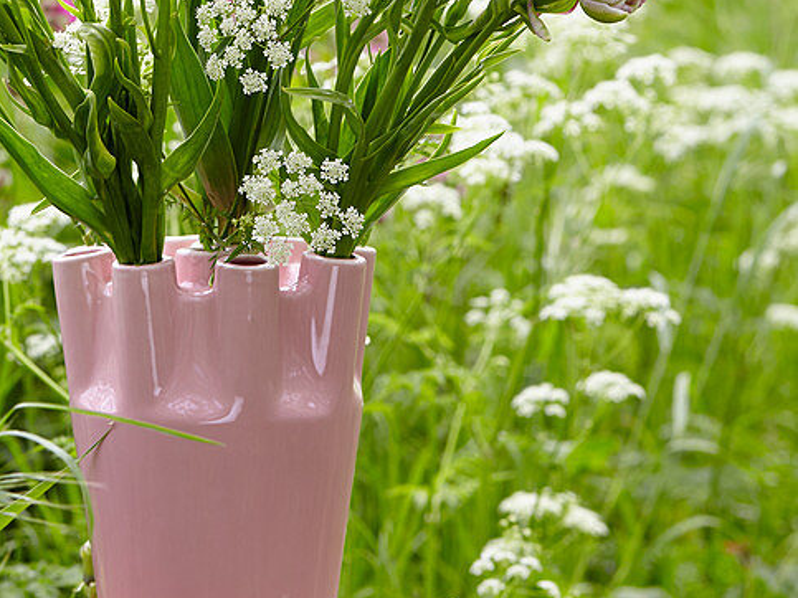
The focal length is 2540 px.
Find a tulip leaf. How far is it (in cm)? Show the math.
Position in the image: (194, 114)
Endpoints: (177, 20), (227, 207)
Span in the image = √((227 − 177)² + (207 − 20)²) = 194 px
Actual span ≈ 9.5 cm
Distance from the camera = focal length × actual span / span in the image = 2540 × 9.5 / 194 = 124.4 cm
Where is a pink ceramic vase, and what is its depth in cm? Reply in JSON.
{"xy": [243, 469], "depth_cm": 121.9}
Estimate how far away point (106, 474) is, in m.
1.242
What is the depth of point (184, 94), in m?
1.235
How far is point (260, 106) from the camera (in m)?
1.245
